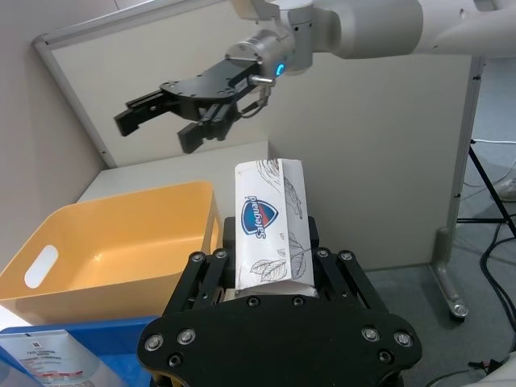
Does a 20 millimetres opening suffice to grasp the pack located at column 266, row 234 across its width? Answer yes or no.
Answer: no
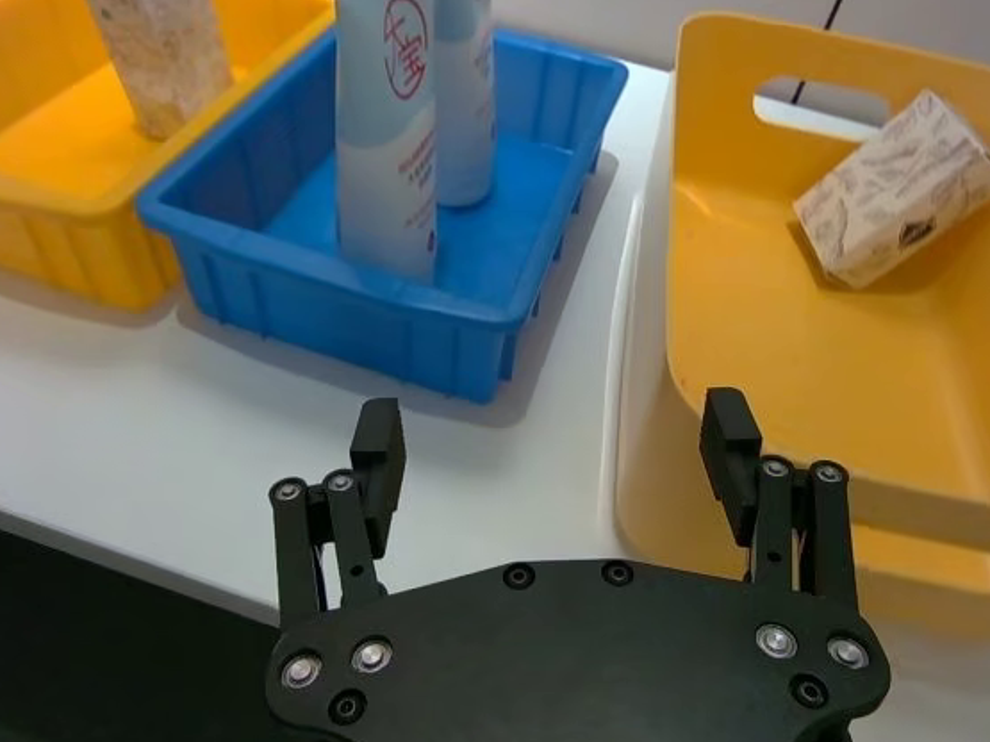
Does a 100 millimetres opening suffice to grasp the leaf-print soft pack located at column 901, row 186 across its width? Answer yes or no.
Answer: yes
